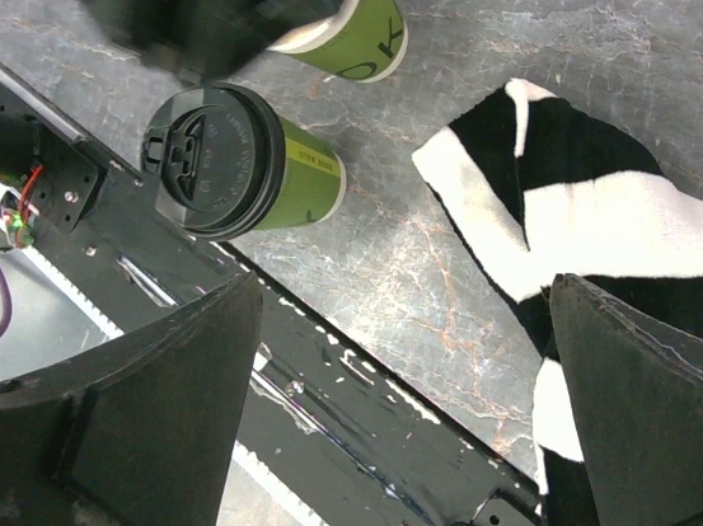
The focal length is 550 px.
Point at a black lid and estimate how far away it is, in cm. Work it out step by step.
Pixel: (212, 154)
Edge pixels: (191, 232), (235, 87)
Apparent size = sqrt((235 - 191)^2 + (232 - 87)^2) = 152 px
True size: about 8.3 cm
Distance = focal length * true size / apparent size = 550 * 8.3 / 152 = 30.0 cm
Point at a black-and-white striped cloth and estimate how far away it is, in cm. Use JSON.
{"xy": [561, 201], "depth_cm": 30.5}
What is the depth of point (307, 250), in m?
0.41
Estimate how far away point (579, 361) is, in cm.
12.5
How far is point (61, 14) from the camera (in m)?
0.52
